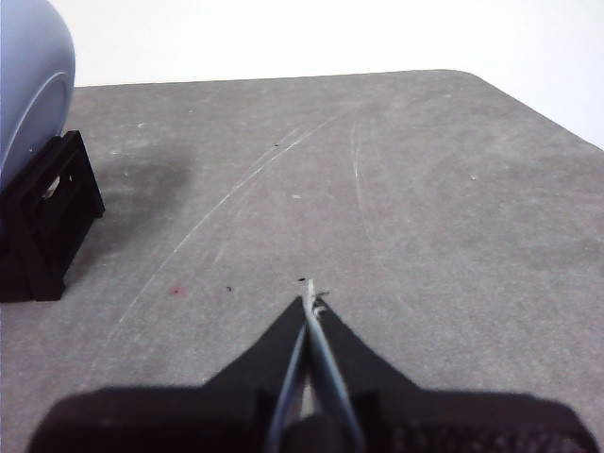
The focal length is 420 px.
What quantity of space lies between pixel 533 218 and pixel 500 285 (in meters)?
0.11

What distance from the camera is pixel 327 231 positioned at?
36.0 centimetres

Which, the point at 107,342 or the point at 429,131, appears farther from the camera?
the point at 429,131

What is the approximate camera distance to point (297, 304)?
120 mm

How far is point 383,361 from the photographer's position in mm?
90

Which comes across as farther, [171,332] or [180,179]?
[180,179]

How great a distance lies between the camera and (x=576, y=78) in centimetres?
75.9

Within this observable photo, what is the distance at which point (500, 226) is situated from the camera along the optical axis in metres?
0.37

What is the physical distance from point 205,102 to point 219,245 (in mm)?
359

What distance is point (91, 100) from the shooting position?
0.63 meters

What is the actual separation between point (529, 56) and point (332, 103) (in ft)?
1.26

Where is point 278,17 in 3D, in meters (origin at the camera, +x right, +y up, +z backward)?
(-0.049, 0.332, -0.682)

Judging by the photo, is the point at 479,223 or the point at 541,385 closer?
the point at 541,385

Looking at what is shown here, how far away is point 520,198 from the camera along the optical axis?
0.41 meters

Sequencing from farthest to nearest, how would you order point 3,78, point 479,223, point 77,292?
point 479,223 > point 77,292 > point 3,78

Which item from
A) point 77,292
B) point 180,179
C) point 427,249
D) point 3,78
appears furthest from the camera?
point 180,179

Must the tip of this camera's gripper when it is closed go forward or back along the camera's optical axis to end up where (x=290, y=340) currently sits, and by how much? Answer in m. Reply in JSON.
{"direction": "back", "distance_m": 0.036}

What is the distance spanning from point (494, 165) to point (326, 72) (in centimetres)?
38.5

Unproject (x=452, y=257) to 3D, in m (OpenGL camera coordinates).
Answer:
(0.111, -0.025, -0.331)

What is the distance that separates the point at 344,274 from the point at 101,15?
0.59m

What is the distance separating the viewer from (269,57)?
713 millimetres

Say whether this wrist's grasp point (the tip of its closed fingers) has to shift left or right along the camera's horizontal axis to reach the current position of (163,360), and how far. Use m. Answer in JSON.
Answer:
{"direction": "left", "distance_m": 0.086}

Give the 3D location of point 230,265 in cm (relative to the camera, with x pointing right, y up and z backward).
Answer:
(-6.0, -3.1, -32.3)

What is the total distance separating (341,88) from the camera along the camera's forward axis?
2.269 ft

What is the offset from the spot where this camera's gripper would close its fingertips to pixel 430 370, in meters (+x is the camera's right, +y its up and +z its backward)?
(0.070, -0.058, -0.113)

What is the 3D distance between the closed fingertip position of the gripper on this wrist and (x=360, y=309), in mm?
159

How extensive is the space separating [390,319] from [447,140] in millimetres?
314
